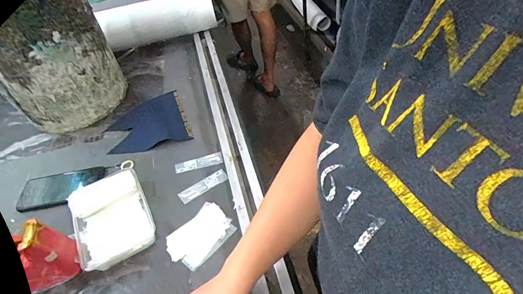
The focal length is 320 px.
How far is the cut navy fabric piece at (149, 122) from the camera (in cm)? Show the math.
Edges: (107, 152), (191, 130)
Physical size: about 20.2 cm
Apparent size = sqrt((191 - 107)^2 + (152 - 130)^2) = 87 px
Distance from the camera = focal length * physical size / apparent size = 320 * 20.2 / 87 = 74.3 cm
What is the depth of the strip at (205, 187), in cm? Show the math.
Edges: (180, 200), (225, 173)
Physical size: about 9.9 cm
Apparent size = sqrt((225 - 180)^2 + (200 - 173)^2) = 52 px
Distance from the camera = focal length * physical size / apparent size = 320 * 9.9 / 52 = 60.9 cm
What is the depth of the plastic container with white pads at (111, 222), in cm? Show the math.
Edges: (94, 181), (123, 260)
Physical size: about 14.7 cm
Apparent size = sqrt((123 - 94)^2 + (260 - 181)^2) = 84 px
Distance from the camera = focal length * physical size / apparent size = 320 * 14.7 / 84 = 56.0 cm
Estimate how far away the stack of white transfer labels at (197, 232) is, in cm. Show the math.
Edges: (173, 261), (224, 212)
Physical size: about 11.8 cm
Apparent size = sqrt((224 - 173)^2 + (261 - 212)^2) = 71 px
Distance from the camera = focal length * physical size / apparent size = 320 * 11.8 / 71 = 53.2 cm
